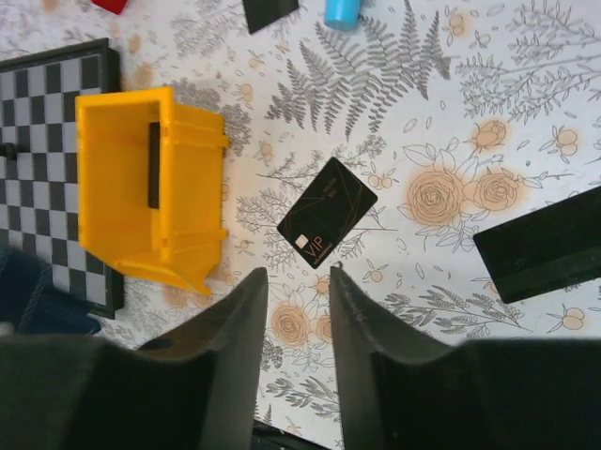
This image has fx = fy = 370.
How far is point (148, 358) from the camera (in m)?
0.04
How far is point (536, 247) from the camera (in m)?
0.25
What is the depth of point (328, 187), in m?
0.31
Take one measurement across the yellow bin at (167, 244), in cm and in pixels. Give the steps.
Physical span ≈ 13.1 cm
Opposite edges: (79, 193), (220, 190)
Apparent span = √((220 - 79)² + (193 - 190)²) = 141 px
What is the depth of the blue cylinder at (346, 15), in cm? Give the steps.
Physical span ≈ 2.4 cm
Opposite edges: (325, 15), (358, 15)
Apparent span = 358 - 325 = 33 px
Distance = focal length · physical span / apparent span = 370 · 2.4 / 33 = 26.9 cm
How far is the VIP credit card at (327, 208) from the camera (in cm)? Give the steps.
Physical span ≈ 8.3 cm
Opposite edges: (294, 247), (355, 177)
Apparent span = √((355 - 294)² + (247 - 177)²) = 93 px
Distance = focal length · physical span / apparent span = 370 · 8.3 / 93 = 33.0 cm
